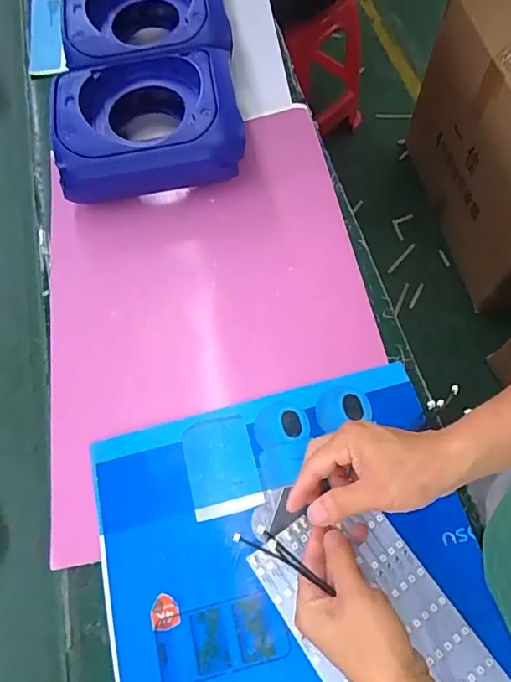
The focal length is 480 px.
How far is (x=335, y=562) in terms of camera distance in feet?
1.157

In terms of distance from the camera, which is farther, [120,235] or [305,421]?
[120,235]

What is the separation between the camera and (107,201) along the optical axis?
0.594 metres

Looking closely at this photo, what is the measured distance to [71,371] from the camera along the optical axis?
0.528 m

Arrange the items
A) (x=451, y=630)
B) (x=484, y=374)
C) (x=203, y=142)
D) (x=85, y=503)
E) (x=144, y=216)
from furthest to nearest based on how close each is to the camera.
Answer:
(x=484, y=374)
(x=144, y=216)
(x=203, y=142)
(x=85, y=503)
(x=451, y=630)

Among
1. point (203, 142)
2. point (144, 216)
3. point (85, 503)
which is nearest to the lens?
point (85, 503)

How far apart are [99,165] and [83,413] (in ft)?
0.908

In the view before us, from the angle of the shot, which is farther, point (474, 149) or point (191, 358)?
point (474, 149)

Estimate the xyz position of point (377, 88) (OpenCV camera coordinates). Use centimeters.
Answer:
(39.8, -82.5, 156.2)

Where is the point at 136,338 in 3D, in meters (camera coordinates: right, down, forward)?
(-0.137, -0.003, 0.554)

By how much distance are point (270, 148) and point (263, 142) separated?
0.53 inches

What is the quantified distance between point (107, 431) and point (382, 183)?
133.0 centimetres

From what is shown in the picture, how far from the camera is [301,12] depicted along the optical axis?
1.137 m

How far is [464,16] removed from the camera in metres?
1.081

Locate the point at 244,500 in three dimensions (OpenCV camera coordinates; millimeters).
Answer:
(-11, 157, 471)

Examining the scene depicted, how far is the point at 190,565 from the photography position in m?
0.449

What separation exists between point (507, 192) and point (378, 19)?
3.202ft

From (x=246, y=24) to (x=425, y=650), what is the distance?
86.3 cm

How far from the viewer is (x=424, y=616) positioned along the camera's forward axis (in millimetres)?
421

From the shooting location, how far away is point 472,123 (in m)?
1.079

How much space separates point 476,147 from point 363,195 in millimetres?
475

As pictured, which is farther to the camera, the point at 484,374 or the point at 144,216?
the point at 484,374

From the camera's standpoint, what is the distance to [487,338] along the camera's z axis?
127.8 cm
